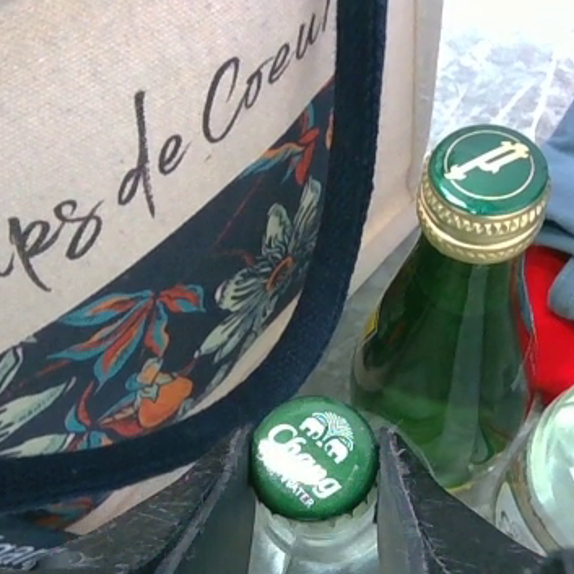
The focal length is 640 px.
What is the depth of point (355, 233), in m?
0.175
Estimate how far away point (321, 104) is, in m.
0.190
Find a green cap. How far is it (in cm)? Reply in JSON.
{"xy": [316, 459], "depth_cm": 12.9}
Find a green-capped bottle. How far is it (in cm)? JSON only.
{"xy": [443, 355], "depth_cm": 18.2}
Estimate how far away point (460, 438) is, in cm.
21.8
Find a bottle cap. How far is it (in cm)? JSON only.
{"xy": [482, 199], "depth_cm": 12.9}
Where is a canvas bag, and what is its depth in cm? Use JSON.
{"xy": [82, 187], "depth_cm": 13.8}
